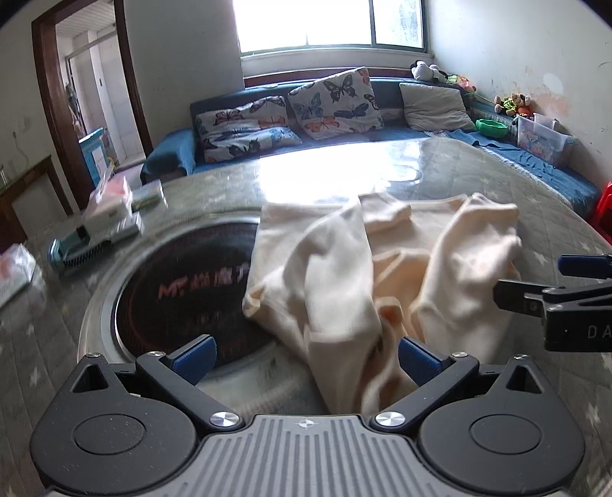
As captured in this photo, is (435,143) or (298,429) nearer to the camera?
(298,429)

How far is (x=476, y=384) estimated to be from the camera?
8.0 centimetres

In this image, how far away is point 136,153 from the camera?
11.427 feet

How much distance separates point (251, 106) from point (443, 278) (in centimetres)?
187.8

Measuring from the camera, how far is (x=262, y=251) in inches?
13.01

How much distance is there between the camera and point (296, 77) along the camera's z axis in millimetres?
2025

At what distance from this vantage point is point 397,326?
0.177 m

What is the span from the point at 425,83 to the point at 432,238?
2314mm

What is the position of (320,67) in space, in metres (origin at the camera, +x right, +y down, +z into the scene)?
(0.123, -1.953, 2.236)

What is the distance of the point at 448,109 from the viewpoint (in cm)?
183.4

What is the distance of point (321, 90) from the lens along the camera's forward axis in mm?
1680

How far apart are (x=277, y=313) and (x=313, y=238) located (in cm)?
8.3

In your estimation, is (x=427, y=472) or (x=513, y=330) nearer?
(x=427, y=472)

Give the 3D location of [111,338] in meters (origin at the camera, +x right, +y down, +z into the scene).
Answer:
(-0.215, 0.076, 0.251)

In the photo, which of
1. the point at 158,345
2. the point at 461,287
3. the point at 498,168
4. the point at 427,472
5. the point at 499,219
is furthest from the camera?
the point at 498,168

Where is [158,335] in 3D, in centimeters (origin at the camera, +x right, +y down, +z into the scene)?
(-15.0, 6.7, 25.4)

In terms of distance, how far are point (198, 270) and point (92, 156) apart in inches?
124.25

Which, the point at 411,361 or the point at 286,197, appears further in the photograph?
the point at 286,197

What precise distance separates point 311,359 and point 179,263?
23.5cm

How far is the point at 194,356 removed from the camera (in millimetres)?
112

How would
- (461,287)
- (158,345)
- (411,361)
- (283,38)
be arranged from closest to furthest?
(411,361) → (461,287) → (158,345) → (283,38)

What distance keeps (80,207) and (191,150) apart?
1.362 m

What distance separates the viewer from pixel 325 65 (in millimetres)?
2237
